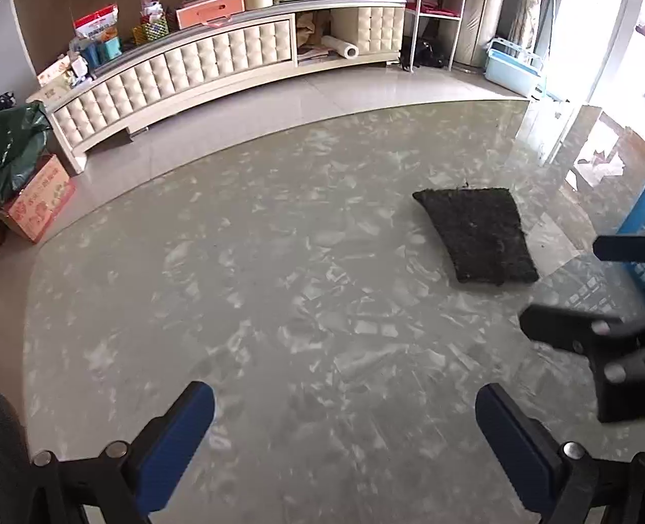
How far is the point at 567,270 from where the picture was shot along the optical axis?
20.1 centimetres

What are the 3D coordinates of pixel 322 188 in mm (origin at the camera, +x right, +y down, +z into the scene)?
(-1, -62, 255)

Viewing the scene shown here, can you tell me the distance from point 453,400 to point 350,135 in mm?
262

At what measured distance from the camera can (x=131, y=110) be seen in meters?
1.026

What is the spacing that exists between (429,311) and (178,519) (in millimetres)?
206

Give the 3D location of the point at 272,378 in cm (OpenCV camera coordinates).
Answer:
(-3.0, 6.7, 16.8)

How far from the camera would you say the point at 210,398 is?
10.1 cm

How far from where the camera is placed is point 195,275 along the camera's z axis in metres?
0.210

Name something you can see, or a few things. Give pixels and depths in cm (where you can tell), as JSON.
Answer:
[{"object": "green bag", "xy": [8, 153]}, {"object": "cream tufted cabinet", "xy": [197, 71], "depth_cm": 105.1}]

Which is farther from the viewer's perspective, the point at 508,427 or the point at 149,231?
the point at 149,231

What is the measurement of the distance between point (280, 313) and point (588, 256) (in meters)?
0.278

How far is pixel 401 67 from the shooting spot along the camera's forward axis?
4.677ft

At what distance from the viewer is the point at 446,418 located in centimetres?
14.9

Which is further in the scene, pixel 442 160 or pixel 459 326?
pixel 442 160

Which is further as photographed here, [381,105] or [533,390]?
[381,105]

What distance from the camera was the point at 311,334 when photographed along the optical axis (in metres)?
0.183

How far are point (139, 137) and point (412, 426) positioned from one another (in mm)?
1488

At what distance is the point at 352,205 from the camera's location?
242 millimetres
